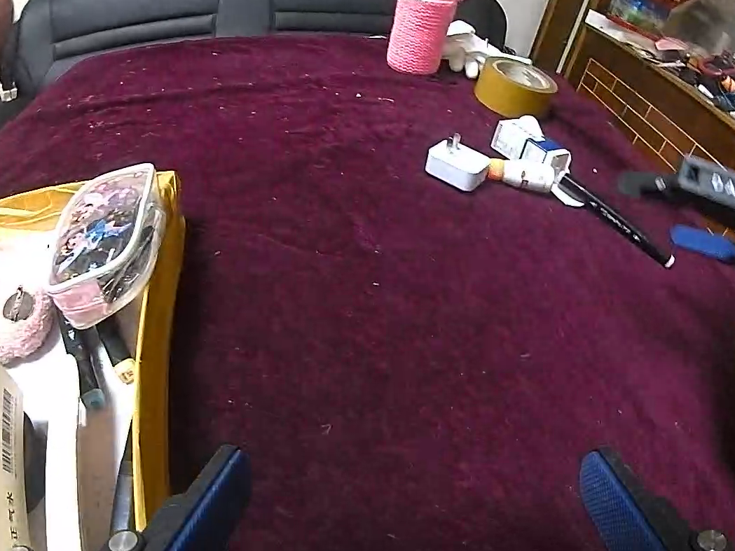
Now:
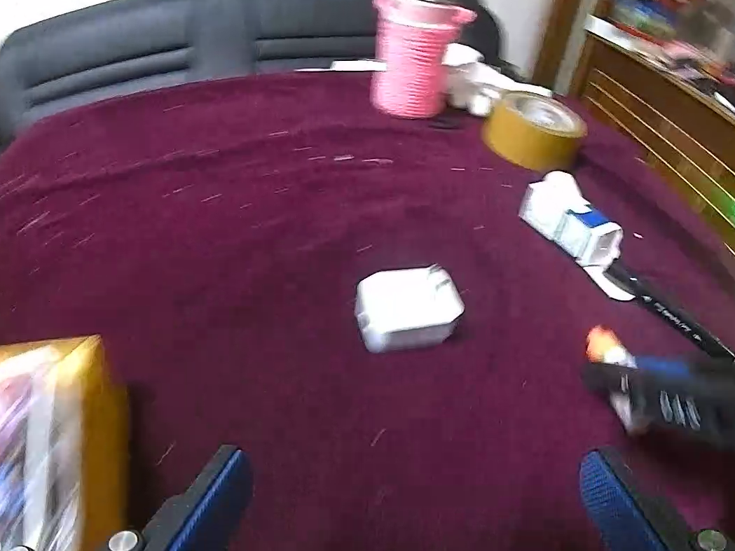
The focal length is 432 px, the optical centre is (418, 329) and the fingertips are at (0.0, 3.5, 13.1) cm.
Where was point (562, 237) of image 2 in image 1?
[524, 158]
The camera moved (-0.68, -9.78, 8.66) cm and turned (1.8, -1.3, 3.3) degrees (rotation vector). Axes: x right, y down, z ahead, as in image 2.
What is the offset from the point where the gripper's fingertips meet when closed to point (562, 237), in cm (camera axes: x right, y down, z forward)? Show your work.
Same point in image 1: (524, 158)
Lens distortion: too large to triangulate
Depth ≈ 34.0 cm
Right of the camera ≈ 12.0 cm
Down from the camera ≈ -7.6 cm
From the fingertips = (right, down, depth) - fingertips = (12.0, -7.6, 34.0) - (0.0, 3.5, 13.1) = (12.0, -11.1, 20.9) cm
Is that point where the fingertips would close? no
